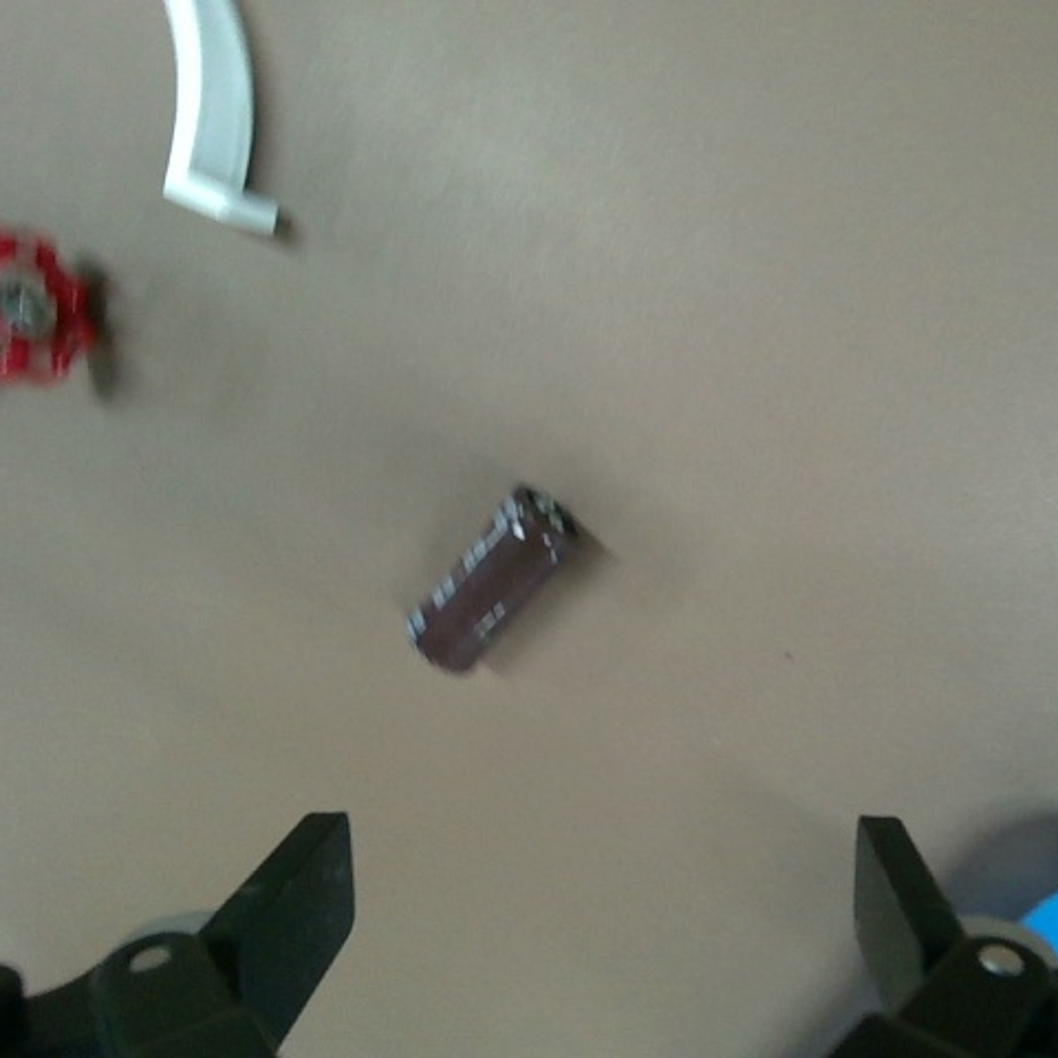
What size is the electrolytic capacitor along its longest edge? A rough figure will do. around 65 mm
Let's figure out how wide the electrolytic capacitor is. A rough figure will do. around 24 mm
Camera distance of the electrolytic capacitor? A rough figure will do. around 268 mm
